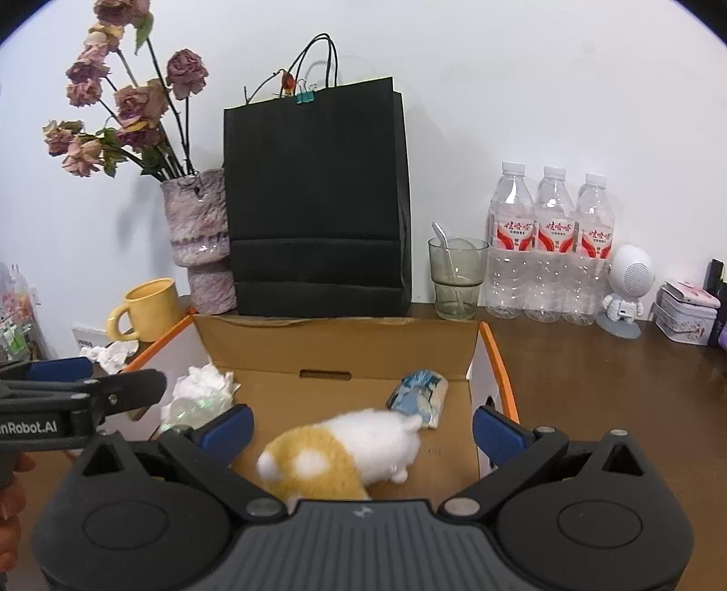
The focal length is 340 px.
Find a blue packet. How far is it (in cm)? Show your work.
Pixel: (420, 395)
Endpoints: (399, 383), (442, 407)
Size in pixels = sqrt((442 - 399)^2 + (407 - 383)^2) = 49 px
True size ≈ 4.6 cm
Depth = focal length * true size / size in pixels = 340 * 4.6 / 49 = 31.9 cm
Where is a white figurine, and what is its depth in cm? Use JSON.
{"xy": [627, 290], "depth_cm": 38.5}
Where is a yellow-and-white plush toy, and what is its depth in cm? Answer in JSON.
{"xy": [345, 448], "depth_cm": 21.0}
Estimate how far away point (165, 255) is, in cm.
65.4
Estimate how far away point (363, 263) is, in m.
0.42
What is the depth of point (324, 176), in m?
0.39
